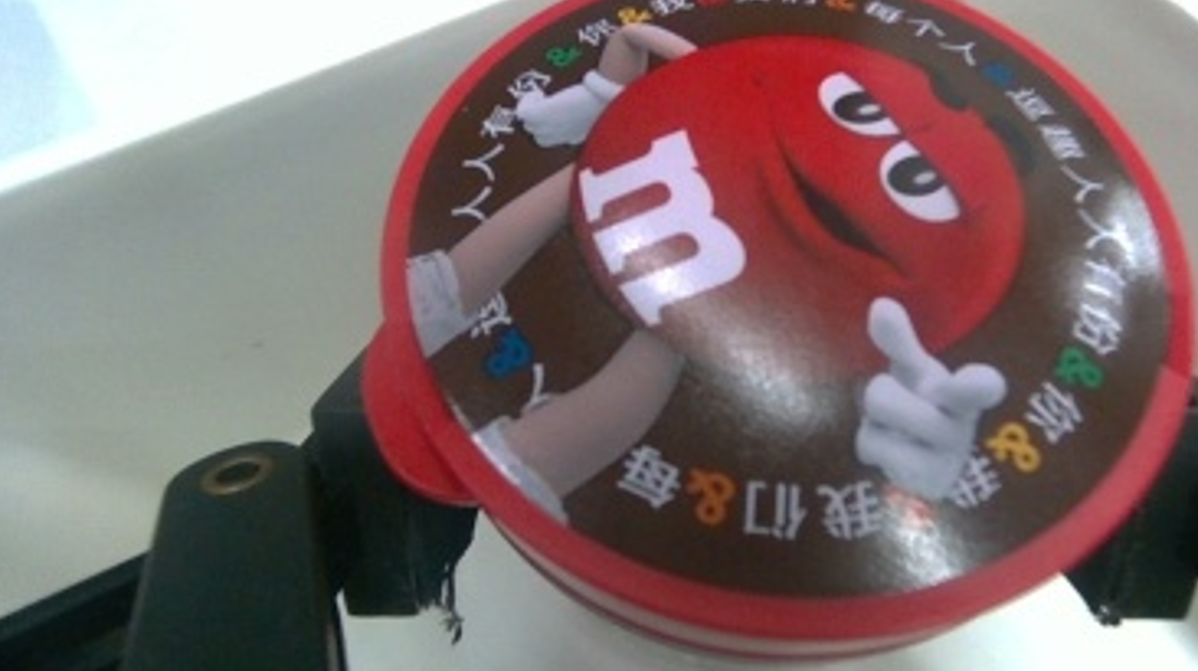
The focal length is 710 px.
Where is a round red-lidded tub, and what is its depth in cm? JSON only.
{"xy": [783, 348], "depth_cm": 4.4}
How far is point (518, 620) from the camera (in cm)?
12.8
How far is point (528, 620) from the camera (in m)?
0.128
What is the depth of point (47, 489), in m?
0.106
